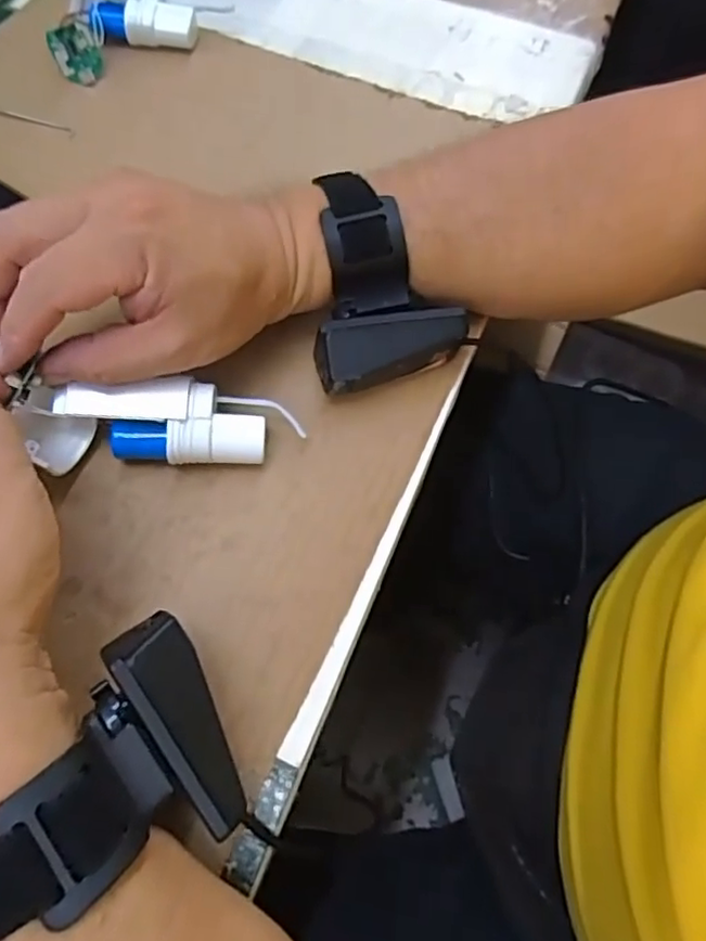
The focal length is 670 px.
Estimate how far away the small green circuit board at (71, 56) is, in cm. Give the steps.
Opposite edges: (74, 16), (74, 84)
Actual size ≈ 4.3 cm
Apparent size = 84 - 16 = 68 px
Depth = focal length · actual size / apparent size = 670 · 4.3 / 68 = 42.4 cm
